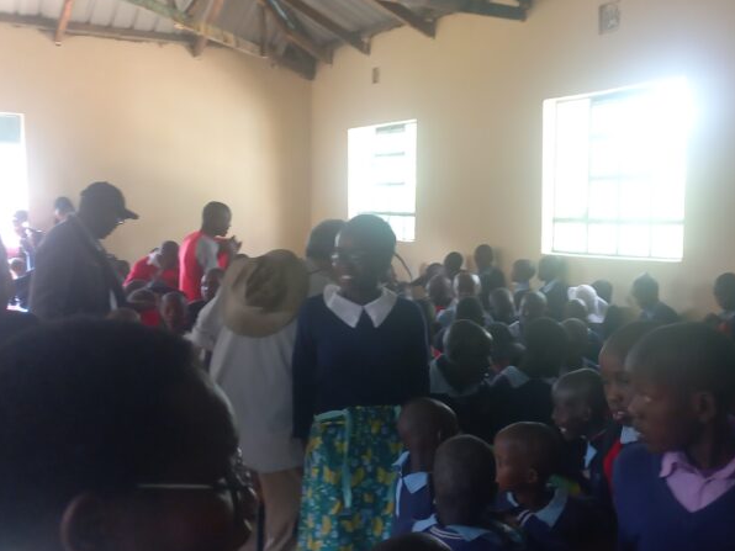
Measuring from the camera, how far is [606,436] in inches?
92.4

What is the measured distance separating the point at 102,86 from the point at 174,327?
755 centimetres

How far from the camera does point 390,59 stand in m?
9.93

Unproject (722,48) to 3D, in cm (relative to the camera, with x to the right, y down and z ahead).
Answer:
(254, -163, 569)

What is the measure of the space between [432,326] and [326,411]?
2264mm

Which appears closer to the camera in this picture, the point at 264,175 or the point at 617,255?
the point at 617,255

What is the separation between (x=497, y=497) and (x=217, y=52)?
10.1 m

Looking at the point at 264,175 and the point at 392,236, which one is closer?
the point at 392,236

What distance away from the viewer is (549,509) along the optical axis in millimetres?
1987

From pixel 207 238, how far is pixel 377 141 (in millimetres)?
5417

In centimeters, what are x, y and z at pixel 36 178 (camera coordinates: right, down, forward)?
(-396, -118, 1040)

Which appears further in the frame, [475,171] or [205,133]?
[205,133]

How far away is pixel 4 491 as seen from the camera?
82 cm

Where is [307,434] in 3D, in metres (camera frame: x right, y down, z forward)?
(-0.19, 0.50, 2.64)

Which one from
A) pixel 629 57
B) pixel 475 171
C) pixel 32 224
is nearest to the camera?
pixel 629 57

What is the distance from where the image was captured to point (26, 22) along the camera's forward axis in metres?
10.1

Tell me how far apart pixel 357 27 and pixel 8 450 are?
10.0 metres

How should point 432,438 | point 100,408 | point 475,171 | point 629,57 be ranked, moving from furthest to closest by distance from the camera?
point 475,171
point 629,57
point 432,438
point 100,408

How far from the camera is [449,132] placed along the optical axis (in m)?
8.84

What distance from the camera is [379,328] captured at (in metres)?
2.48

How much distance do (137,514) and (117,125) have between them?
419 inches

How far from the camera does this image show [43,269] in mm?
3213

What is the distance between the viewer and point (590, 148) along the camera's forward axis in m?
7.08
